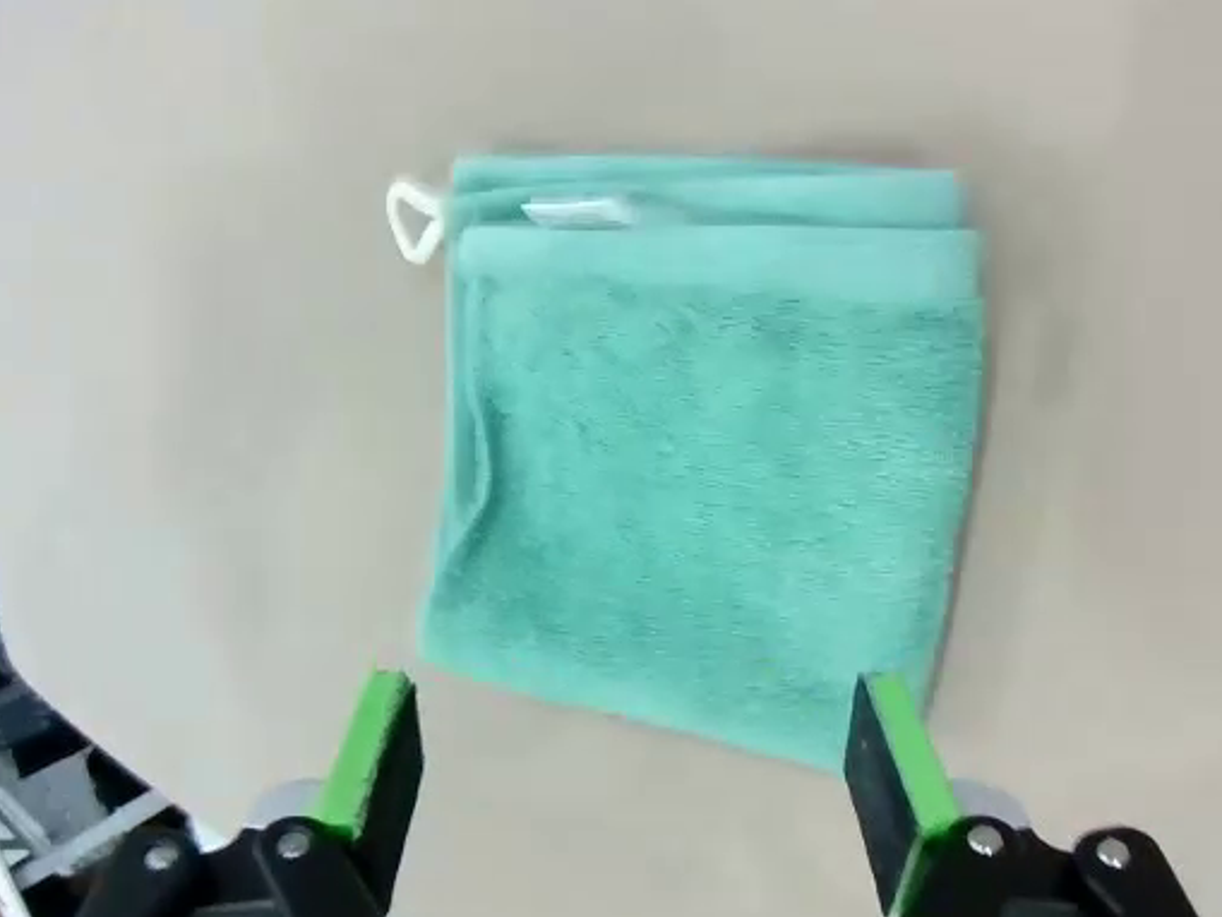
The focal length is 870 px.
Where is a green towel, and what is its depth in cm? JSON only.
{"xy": [719, 382], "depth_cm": 25.4}
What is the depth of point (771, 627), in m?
0.265
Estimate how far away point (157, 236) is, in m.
0.382
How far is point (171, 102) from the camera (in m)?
0.362
